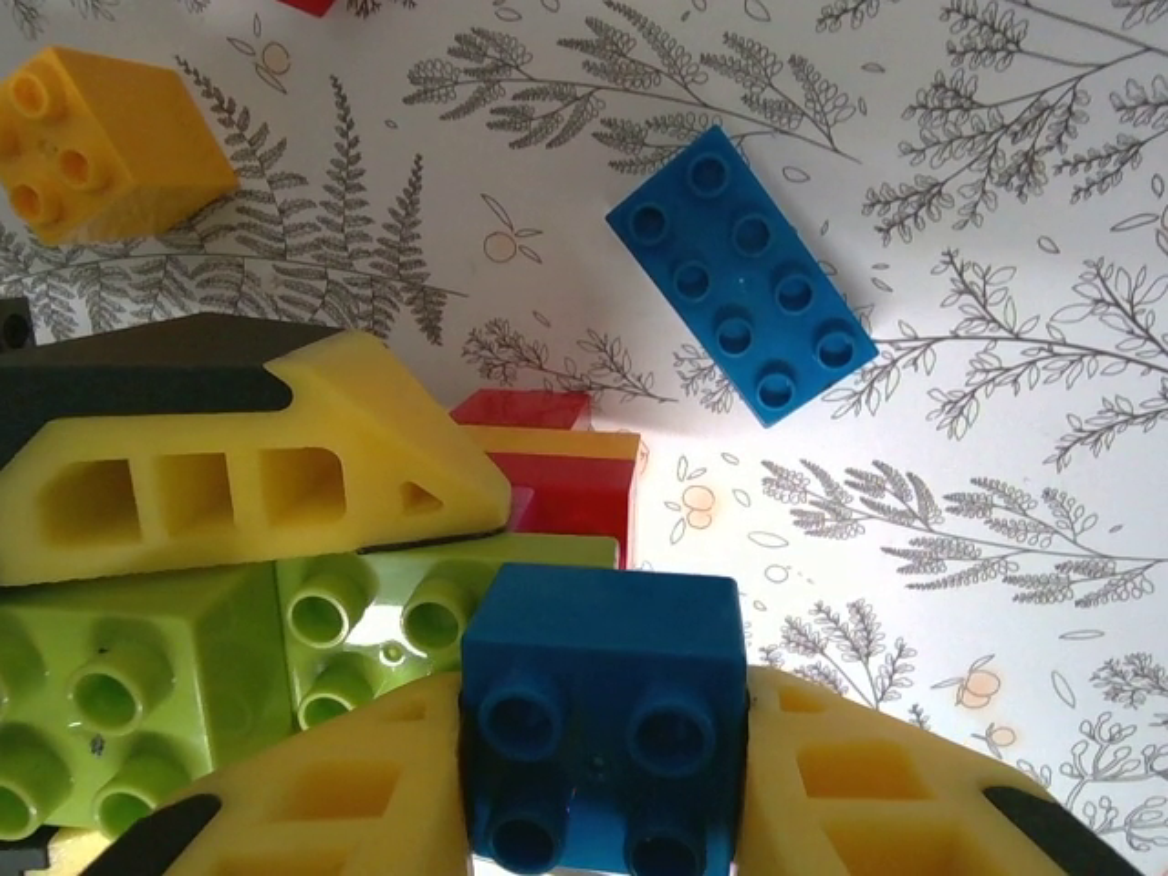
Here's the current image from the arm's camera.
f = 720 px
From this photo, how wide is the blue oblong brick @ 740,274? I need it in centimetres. 3.1
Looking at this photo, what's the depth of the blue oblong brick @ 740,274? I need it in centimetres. 16.1
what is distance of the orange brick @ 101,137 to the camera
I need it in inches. 6.1
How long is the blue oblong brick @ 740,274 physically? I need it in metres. 0.062
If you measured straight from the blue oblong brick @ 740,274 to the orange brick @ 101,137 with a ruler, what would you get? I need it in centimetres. 14.4
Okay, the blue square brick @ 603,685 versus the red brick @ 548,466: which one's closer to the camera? blue square brick
